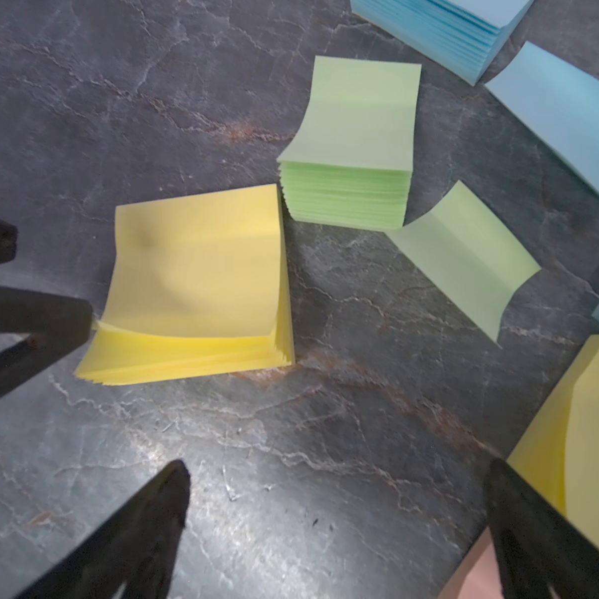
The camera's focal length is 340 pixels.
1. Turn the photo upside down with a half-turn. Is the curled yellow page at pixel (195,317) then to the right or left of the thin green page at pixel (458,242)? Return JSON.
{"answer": "right"}
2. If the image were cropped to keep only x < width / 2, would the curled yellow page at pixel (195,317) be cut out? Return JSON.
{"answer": "no"}
